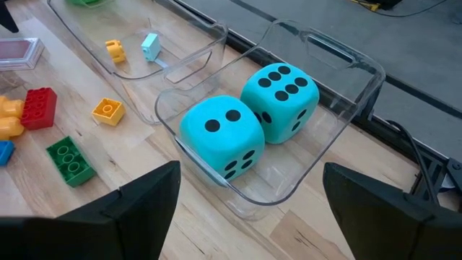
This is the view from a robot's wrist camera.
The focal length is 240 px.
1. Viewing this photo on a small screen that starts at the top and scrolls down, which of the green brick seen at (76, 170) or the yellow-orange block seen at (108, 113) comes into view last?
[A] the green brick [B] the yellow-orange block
A
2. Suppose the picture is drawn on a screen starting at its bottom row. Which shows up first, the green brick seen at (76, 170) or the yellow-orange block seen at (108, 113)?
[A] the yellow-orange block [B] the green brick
B
